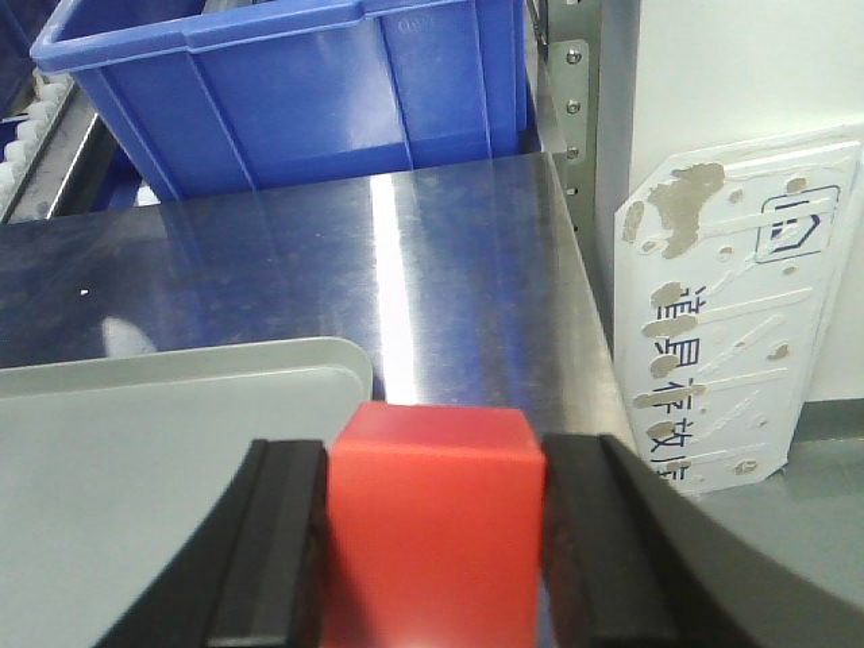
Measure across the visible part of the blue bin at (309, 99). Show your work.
True size ≈ 32.2 cm
Edge pixels: (92, 99), (525, 99)
Size in the image = 525 - 92 = 433 px
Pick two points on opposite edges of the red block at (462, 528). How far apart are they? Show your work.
True size ≈ 3.1 cm
Edge pixels: (331, 524), (539, 531)
Size in the image = √((539 - 331)² + (531 - 524)²) = 208 px
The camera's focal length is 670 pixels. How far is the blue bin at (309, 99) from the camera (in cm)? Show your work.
Depth = focal length · true size / size in the image = 670 · 32.2 / 433 = 49.8 cm
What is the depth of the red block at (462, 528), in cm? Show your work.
Depth = focal length · true size / size in the image = 670 · 3.1 / 208 = 10.0 cm
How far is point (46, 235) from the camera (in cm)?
54.1
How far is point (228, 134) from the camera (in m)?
0.517
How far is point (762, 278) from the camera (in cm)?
86.3
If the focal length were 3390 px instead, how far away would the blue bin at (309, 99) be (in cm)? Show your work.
Depth = focal length · true size / size in the image = 3390 · 32.2 / 433 = 252.1 cm
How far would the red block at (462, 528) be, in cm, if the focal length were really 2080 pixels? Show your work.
Depth = focal length · true size / size in the image = 2080 · 3.1 / 208 = 31.0 cm
